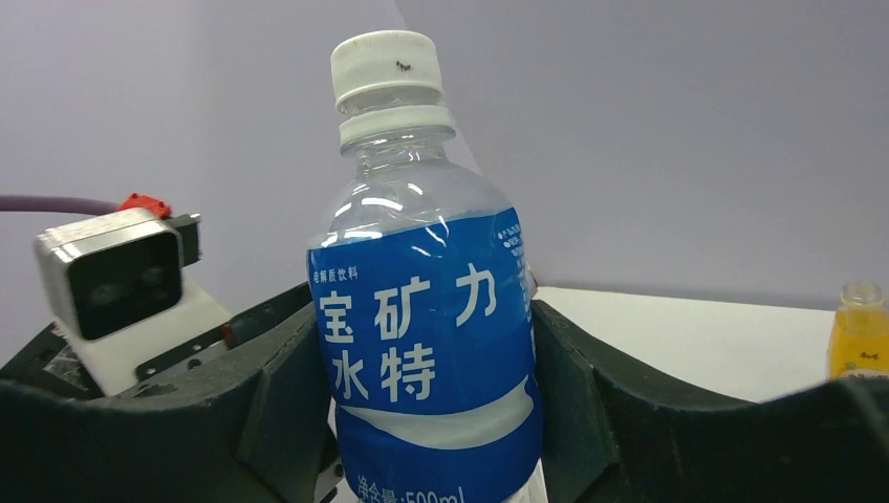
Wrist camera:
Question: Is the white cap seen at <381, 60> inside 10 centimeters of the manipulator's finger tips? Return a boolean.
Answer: True

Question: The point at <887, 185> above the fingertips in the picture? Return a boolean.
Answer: True

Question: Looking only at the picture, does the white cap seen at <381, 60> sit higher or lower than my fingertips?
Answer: Higher

